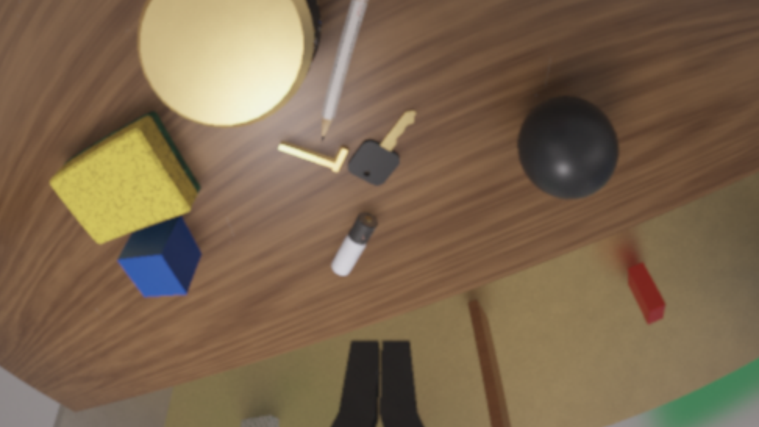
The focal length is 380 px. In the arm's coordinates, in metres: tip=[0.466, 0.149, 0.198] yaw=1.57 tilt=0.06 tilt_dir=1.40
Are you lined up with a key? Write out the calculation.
Key: at (380, 154)
Spot straight below the gripper: (376, 154)
Error right in the picture ~ 0.002 m
Error up in the picture ~ 0.000 m
Picture right, in the arm's axes = (cos(yaw), sin(yaw)) = (cos(1.57), sin(1.57)) = (0.001, 1.000)
Picture up, in the arm's axes = (-sin(yaw), cos(yaw)) = (-1.000, 0.001)
Move = error right * picture right + error up * picture up = 0.002 * (0.001, 1.000) + 0.000 * (-1.000, 0.001) = (0.000, 0.002) m
Goal = tip + move = (0.466, 0.149) + (0.000, 0.002) = (0.466, 0.151) m
Distance to move = sqrt(0.000**2 + 0.002**2) = 0.002 m
Lined up (within 0.02 m)? 0.002 < 0.02, so yes
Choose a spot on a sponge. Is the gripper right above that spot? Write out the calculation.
Sponge: at (127, 180)
Spot straight below the gripper: (376, 154)
Error right in the picture ~ -0.150 m
Error up in the picture ~ 0.016 m, after correcting for the viewing angle (in raw pixels, the point is below the landing spot)
Picture right, in the arm's axes = (cos(yaw), sin(yaw)) = (cos(1.57), sin(1.57)) = (0.001, 1.000)
Picture up, in the arm's axes = (-sin(yaw), cos(yaw)) = (-1.000, 0.001)
Move = error right * picture right + error up * picture up = -0.150 * (0.001, 1.000) + 0.016 * (-1.000, 0.001) = (-0.016, -0.150) m
Goal = tip + move = (0.466, 0.149) + (-0.016, -0.150) = (0.450, -0.001) m
Distance to move = sqrt((-0.016)**2 + (-0.150)**2) = 0.151 m
Lined up (within 0.02 m)? 0.151 >= 0.02, so no
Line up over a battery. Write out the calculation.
Battery: at (355, 243)
Spot straight below the gripper: (376, 154)
Error right in the picture ~ -0.018 m
Error up in the picture ~ -0.060 m
Picture right, in the arm's axes = (cos(yaw), sin(yaw)) = (cos(1.57), sin(1.57)) = (0.001, 1.000)
Picture up, in the arm's axes = (-sin(yaw), cos(yaw)) = (-1.000, 0.001)
Move = error right * picture right + error up * picture up = -0.018 * (0.001, 1.000) + (-0.060) * (-1.000, 0.001) = (0.060, -0.018) m
Goal = tip + move = (0.466, 0.149) + (0.060, -0.018) = (0.526, 0.131) m
Distance to move = sqrt(0.060**2 + (-0.018)**2) = 0.063 m
Lined up already (within 0.02 m)? 0.063 >= 0.02, so no
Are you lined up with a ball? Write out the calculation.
Ball: at (567, 147)
Spot straight below the gripper: (376, 154)
Error right in the picture ~ 0.090 m
Error up in the picture ~ 0.030 m
Picture right, in the arm's axes = (cos(yaw), sin(yaw)) = (cos(1.57), sin(1.57)) = (0.001, 1.000)
Picture up, in the arm's axes = (-sin(yaw), cos(yaw)) = (-1.000, 0.001)
Move = error right * picture right + error up * picture up = 0.090 * (0.001, 1.000) + 0.030 * (-1.000, 0.001) = (-0.030, 0.090) m
Goal = tip + move = (0.466, 0.149) + (-0.030, 0.090) = (0.436, 0.239) m
Distance to move = sqrt((-0.030)**2 + 0.090**2) = 0.095 m
Lined up (within 0.02 m)? 0.095 >= 0.02, so no
